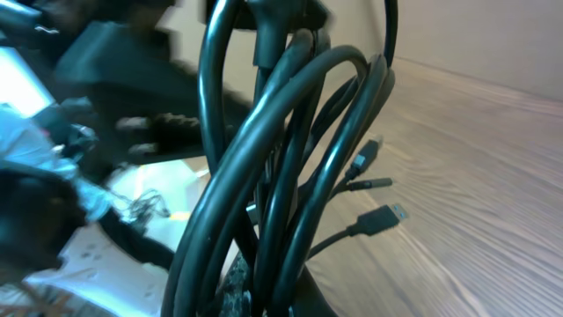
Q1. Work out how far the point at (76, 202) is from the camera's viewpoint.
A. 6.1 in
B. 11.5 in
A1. B. 11.5 in

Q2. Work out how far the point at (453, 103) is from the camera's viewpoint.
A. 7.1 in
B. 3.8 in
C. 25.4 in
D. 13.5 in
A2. C. 25.4 in

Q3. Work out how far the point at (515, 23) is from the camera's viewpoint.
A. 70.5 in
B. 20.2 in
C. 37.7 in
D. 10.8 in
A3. B. 20.2 in

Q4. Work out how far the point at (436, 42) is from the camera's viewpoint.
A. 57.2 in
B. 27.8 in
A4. B. 27.8 in

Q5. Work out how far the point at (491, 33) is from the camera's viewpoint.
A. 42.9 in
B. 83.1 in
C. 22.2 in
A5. C. 22.2 in

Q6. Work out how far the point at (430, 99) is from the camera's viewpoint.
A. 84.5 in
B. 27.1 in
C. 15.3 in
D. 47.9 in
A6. B. 27.1 in

